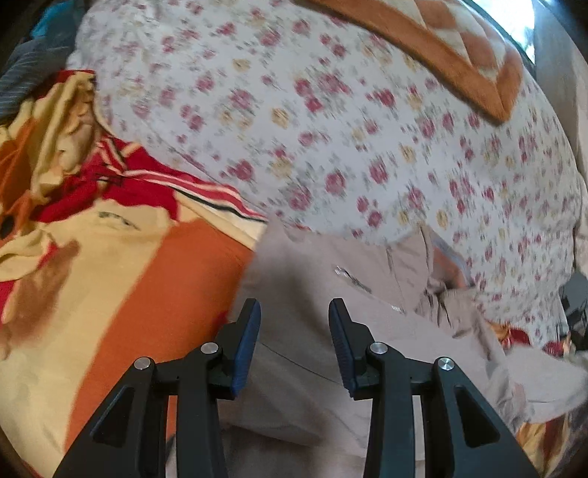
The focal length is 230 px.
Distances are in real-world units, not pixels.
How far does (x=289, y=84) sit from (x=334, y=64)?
0.225 ft

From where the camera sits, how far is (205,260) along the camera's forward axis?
7.91 inches

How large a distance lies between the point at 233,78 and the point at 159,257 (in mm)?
240

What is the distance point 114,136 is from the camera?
0.811 feet

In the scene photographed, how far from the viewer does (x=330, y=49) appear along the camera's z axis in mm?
229

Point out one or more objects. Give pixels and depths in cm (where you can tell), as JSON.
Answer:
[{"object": "flowered quilt", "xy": [332, 126], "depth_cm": 25.6}, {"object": "beige jacket", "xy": [325, 289], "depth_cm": 21.4}, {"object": "orange-edged blanket", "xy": [437, 44]}]

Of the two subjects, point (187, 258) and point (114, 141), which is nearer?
point (187, 258)

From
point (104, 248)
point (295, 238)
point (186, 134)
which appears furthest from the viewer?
point (186, 134)

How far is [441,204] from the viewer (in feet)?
0.911

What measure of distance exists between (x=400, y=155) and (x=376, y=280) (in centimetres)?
16.6

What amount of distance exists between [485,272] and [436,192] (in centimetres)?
19.1

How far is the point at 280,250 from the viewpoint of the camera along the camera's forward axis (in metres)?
0.210

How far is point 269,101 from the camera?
0.816 feet

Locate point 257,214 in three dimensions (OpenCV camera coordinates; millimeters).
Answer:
(-45, -30, 278)

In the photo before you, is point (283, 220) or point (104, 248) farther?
point (283, 220)

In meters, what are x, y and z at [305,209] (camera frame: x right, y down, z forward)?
(0.014, -0.036, 0.281)

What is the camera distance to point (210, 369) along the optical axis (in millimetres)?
68

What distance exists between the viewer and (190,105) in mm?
244
